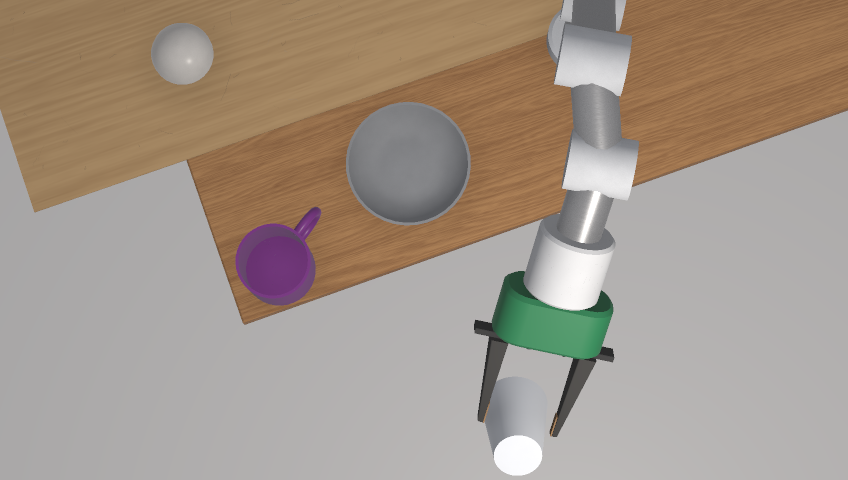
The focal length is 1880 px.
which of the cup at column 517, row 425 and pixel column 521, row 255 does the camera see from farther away pixel column 521, row 255
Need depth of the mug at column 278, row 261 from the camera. 6.7ft
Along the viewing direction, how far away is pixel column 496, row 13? 6.8ft
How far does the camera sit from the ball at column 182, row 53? 6.5ft
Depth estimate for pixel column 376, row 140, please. 6.7ft
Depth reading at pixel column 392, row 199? 6.7ft
